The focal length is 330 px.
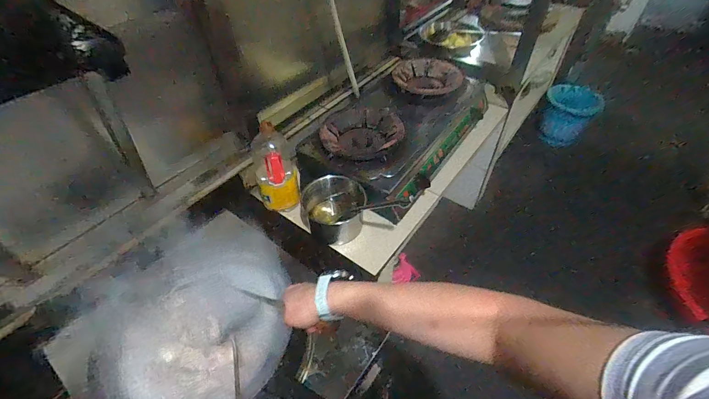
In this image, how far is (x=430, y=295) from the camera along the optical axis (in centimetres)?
37.2

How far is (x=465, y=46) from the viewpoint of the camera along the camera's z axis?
4.615 feet

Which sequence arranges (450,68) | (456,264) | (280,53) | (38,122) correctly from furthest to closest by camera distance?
(456,264)
(450,68)
(280,53)
(38,122)

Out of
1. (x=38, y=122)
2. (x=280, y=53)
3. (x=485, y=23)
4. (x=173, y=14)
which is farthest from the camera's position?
(x=485, y=23)

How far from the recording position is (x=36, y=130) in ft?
2.458

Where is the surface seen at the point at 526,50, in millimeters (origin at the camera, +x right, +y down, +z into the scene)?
(594, -516, 1132)

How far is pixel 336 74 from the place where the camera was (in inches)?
46.94

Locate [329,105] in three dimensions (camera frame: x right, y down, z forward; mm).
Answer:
(-94, -354, 1231)

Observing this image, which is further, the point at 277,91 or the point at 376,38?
the point at 376,38

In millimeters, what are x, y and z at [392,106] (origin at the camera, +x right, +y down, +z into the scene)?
(130, -320, 1122)

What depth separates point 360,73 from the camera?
1.372 meters

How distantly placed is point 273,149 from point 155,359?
50.5cm

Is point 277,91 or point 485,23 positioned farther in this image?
point 485,23

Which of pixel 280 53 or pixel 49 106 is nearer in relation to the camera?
pixel 49 106

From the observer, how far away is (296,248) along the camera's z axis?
1.064 m

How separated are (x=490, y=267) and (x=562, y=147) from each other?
50.0 centimetres

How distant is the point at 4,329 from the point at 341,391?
73.1 cm

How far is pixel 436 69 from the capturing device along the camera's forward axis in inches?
47.29

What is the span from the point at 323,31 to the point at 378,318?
3.226 ft

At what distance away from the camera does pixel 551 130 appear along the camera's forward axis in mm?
1355

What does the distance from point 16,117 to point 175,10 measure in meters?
0.435

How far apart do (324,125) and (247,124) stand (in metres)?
0.270

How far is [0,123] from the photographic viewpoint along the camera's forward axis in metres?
0.693
